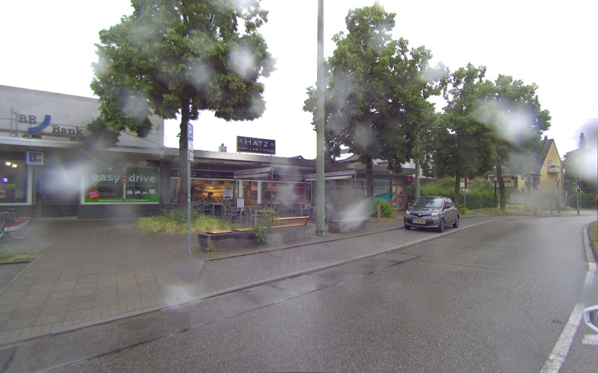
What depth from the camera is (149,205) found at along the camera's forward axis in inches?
716

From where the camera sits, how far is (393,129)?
753 inches

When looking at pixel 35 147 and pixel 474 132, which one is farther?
pixel 474 132

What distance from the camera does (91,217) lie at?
634 inches

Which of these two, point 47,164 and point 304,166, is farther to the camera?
point 304,166

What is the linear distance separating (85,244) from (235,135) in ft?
40.9

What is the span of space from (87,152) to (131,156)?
2121 millimetres

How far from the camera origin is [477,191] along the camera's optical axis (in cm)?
3515

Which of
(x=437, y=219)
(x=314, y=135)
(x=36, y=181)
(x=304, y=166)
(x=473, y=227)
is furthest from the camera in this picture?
(x=304, y=166)

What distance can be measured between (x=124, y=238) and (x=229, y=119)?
8.65 metres

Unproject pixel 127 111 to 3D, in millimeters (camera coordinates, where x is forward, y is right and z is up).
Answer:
(10881, -6151, 2648)

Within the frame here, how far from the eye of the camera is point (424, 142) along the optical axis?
87.2 ft

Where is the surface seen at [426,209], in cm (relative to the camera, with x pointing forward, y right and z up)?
(1354, 555, -88)

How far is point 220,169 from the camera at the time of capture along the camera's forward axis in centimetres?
2052

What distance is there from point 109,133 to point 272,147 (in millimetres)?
10115

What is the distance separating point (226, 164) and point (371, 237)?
1268 cm

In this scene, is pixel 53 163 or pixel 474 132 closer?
pixel 53 163

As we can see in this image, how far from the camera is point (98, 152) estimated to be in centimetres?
1633

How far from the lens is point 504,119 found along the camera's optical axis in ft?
73.7

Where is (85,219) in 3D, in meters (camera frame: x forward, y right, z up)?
(15.19, -10.67, -1.46)

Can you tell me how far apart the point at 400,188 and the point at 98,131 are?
25.1 m

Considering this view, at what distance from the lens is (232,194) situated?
57.7 ft

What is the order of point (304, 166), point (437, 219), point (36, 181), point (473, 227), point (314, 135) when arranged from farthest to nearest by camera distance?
1. point (304, 166)
2. point (36, 181)
3. point (473, 227)
4. point (437, 219)
5. point (314, 135)
